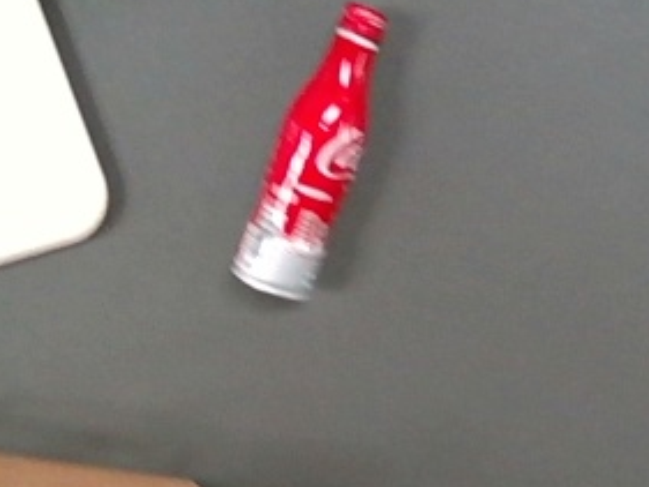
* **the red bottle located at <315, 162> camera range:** 55 cm
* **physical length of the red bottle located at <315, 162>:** 19 cm
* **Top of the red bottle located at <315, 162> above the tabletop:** 5 cm
